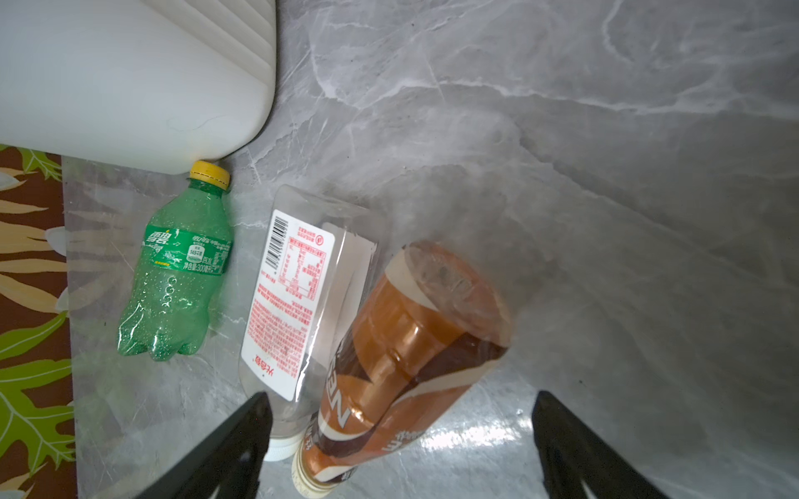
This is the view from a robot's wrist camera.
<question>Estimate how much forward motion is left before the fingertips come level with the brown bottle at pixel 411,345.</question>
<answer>About 12 mm.</answer>
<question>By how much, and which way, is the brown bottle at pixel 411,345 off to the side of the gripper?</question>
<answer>6 mm right.</answer>
